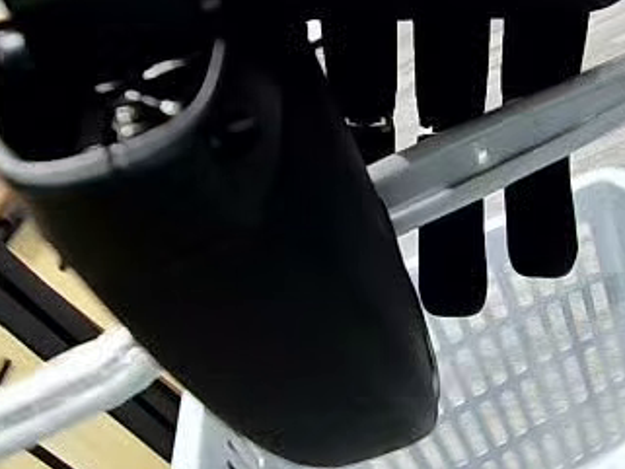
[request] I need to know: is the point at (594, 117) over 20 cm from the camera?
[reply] No
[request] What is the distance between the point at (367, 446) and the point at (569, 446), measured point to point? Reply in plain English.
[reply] A string stretched from the point at (367, 446) to the point at (569, 446) would measure 30.3 cm.
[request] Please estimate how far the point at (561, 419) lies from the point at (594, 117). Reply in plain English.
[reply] The distance from the point at (561, 419) to the point at (594, 117) is 29.8 cm.
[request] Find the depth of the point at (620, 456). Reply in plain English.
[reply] The point at (620, 456) has a depth from the camera of 32.8 cm.
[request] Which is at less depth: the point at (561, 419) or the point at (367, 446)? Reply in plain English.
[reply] Between the point at (561, 419) and the point at (367, 446), the one more in the foreground is the point at (367, 446).
